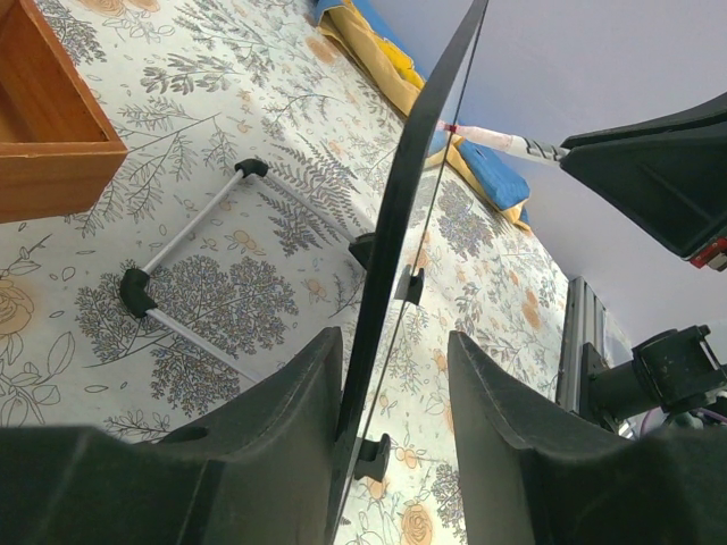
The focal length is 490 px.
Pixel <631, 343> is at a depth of 87.2 cm.
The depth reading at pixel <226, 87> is 40.1 cm.
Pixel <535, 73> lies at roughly 75.9 cm from the camera.
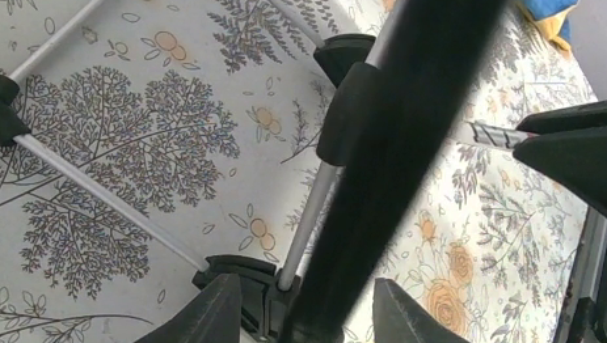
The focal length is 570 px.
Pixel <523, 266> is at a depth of 42.6 cm.
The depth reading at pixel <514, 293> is 40.3 cm.
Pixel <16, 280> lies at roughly 18.6 cm from the camera.
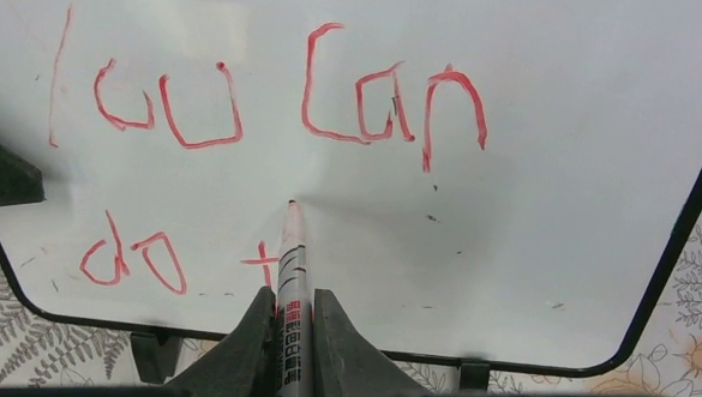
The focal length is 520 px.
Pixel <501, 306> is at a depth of 22.4 cm.
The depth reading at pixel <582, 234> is 20.2 cm.
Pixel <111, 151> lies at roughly 20.2 cm from the camera.
